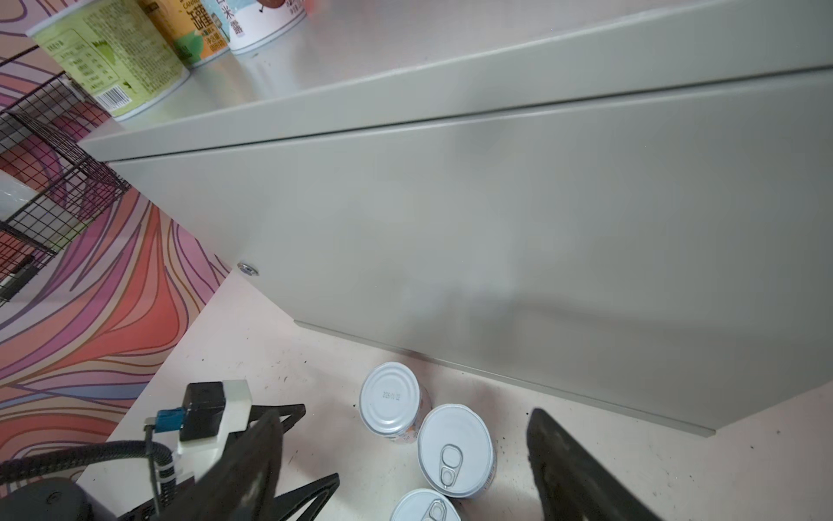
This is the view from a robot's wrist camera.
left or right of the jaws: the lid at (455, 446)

right

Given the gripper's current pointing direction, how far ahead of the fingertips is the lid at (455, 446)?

~117 millimetres

